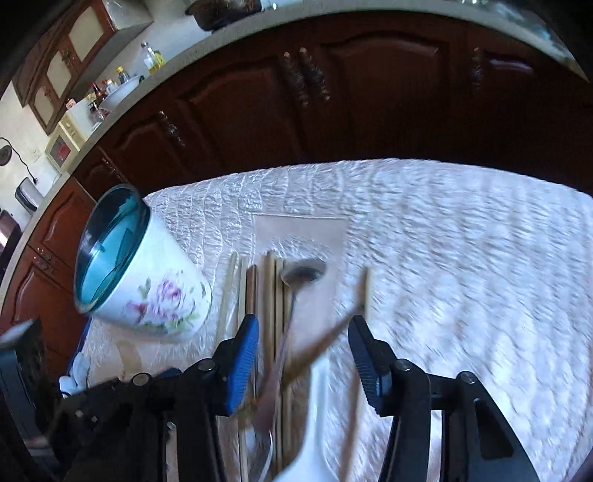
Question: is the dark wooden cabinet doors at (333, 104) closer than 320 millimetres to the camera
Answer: no

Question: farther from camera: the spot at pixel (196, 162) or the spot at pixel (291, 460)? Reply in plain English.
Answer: The spot at pixel (196, 162) is further.

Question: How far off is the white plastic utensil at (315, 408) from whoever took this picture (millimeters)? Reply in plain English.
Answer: Estimated at 161 millimetres.

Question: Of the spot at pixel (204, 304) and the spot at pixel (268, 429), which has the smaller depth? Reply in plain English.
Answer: That would be the spot at pixel (268, 429).

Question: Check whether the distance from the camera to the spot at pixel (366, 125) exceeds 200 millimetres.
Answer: yes

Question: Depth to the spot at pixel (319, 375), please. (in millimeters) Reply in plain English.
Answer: The camera is 177 millimetres from the spot at pixel (319, 375).

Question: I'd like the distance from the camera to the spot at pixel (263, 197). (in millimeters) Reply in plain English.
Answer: Looks like 247 millimetres.

